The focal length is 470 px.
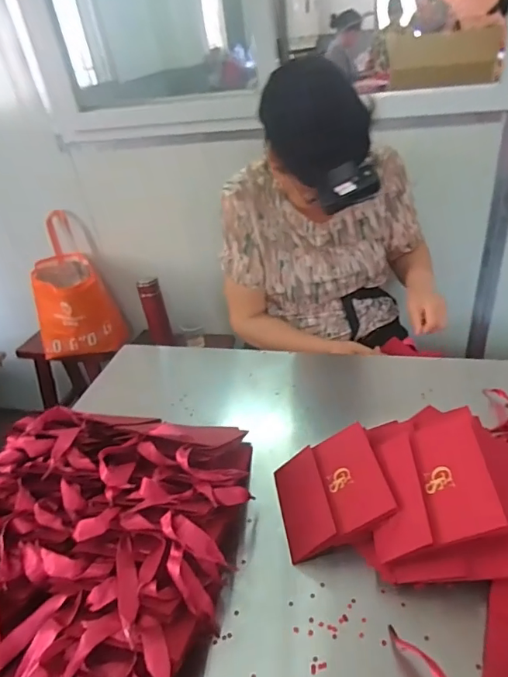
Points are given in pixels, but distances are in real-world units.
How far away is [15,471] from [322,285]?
0.701 meters

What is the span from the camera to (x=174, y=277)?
1.455m

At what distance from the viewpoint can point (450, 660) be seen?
41.9cm

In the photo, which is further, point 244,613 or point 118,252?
point 118,252

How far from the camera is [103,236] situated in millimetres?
1550

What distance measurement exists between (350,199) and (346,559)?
56.1 centimetres

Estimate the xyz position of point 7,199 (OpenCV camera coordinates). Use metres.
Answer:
(-0.892, -0.498, 1.816)

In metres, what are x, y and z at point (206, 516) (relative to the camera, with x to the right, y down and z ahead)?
(-0.052, 0.199, 0.513)

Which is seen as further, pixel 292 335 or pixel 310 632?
pixel 292 335

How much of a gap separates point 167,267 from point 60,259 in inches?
14.82

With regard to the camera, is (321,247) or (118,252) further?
(118,252)

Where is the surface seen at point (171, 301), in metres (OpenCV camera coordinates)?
(-0.245, -0.109, 1.453)

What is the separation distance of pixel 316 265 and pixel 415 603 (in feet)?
2.362

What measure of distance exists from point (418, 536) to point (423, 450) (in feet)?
0.333

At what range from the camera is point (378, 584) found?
494 millimetres

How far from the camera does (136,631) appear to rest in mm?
433

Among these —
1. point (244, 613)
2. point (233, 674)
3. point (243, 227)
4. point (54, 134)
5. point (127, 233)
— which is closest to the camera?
point (233, 674)

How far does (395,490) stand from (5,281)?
73.28 inches

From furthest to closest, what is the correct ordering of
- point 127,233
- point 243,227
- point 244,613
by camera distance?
1. point 127,233
2. point 243,227
3. point 244,613

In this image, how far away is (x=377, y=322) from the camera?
110.9cm

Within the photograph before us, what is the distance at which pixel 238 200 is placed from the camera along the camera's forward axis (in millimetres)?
1021

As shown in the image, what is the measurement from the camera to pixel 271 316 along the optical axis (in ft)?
3.651

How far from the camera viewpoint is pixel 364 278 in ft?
3.497
